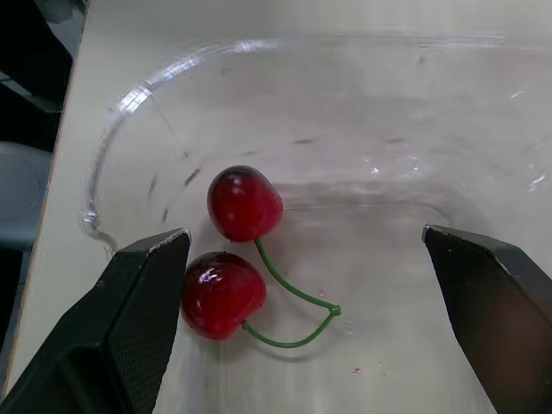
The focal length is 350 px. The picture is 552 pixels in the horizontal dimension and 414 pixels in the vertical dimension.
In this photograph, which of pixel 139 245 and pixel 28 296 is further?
pixel 28 296

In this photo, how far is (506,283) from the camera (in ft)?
0.22

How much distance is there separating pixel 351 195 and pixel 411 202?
27 millimetres

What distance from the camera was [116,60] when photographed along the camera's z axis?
0.18 meters

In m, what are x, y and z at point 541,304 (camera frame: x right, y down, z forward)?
(0.046, 0.017, 0.060)

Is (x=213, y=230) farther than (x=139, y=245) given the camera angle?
Yes

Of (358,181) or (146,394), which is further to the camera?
(358,181)

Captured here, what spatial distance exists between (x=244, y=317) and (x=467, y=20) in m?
0.18

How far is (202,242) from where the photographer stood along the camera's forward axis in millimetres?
147

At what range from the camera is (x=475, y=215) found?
5.80 inches

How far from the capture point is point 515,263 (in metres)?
0.07

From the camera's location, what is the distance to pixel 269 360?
13.5cm

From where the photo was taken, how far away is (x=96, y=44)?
0.18 m

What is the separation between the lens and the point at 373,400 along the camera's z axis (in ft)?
0.43

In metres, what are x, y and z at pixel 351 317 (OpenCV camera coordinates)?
(0.030, 0.044, 0.139)

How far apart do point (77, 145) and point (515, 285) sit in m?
0.18

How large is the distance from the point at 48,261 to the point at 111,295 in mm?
111

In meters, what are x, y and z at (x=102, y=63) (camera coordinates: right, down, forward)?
(-0.088, -0.073, 0.178)

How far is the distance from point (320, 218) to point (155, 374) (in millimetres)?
95

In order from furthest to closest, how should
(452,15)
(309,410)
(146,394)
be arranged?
1. (452,15)
2. (309,410)
3. (146,394)

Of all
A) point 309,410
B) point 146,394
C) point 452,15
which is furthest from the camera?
point 452,15

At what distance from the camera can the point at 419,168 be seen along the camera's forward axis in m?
0.15

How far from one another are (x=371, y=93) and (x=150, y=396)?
0.15 m
